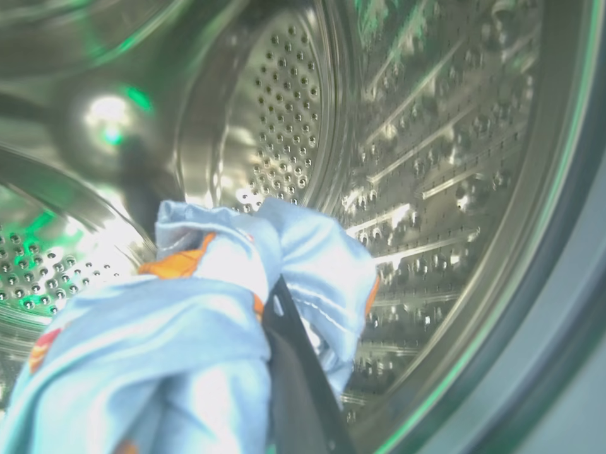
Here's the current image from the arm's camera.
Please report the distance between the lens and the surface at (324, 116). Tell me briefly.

34.0 cm from the camera.

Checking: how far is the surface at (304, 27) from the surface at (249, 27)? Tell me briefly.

Just about 5.5 cm.

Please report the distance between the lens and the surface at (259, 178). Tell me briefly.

That's 34.0 cm.

